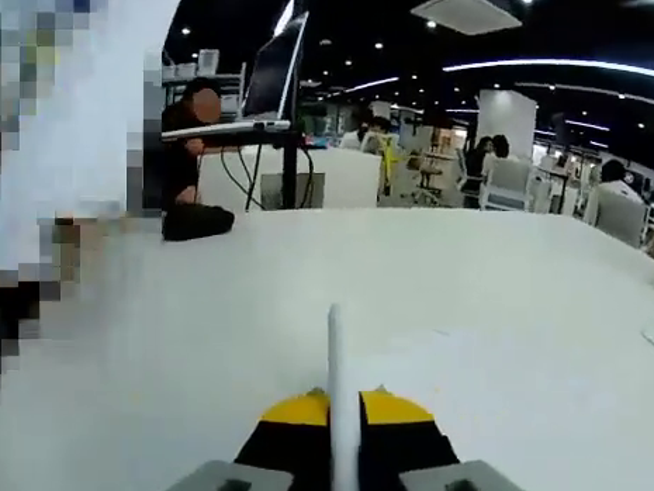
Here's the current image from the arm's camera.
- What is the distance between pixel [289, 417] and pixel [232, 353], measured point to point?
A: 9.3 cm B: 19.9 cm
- A
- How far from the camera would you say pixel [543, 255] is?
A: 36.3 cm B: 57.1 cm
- A
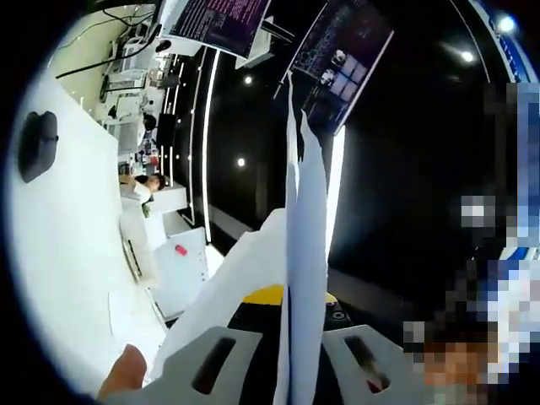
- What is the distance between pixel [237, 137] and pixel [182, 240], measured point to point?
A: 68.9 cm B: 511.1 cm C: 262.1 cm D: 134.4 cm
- C
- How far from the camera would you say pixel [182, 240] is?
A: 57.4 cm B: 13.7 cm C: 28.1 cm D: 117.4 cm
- D
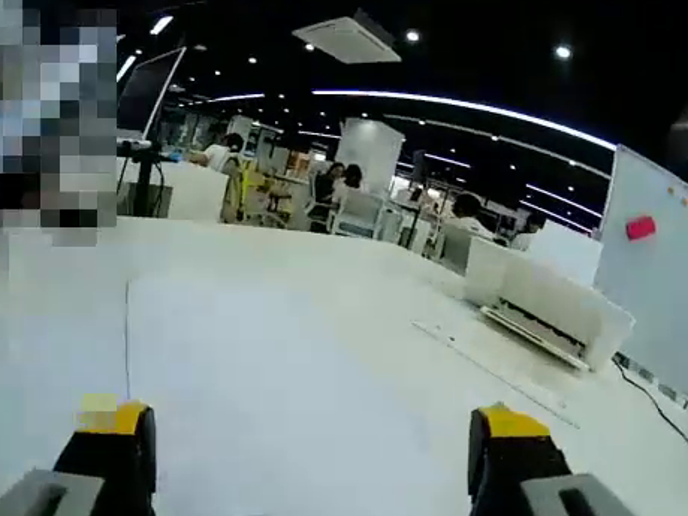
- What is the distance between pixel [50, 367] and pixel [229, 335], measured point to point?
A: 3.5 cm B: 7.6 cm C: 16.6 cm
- C
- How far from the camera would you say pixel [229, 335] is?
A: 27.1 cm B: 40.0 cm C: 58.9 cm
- A
